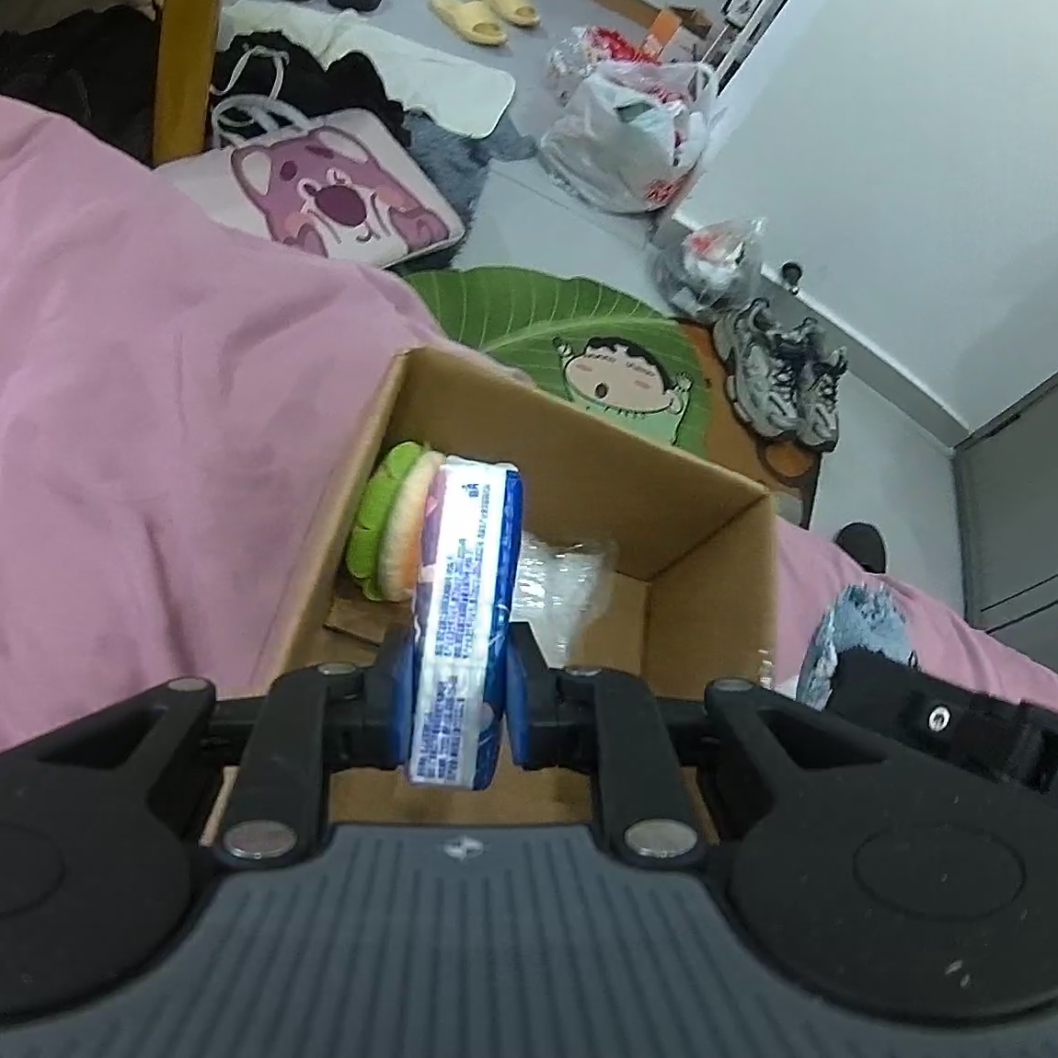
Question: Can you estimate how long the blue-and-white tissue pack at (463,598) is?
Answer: 6.6cm, roughly.

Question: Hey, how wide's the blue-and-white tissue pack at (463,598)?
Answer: About 1.9cm across.

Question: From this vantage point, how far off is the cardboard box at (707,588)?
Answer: Roughly 27.0cm from the viewpoint.

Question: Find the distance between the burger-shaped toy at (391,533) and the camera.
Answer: I'd say 24.7cm.

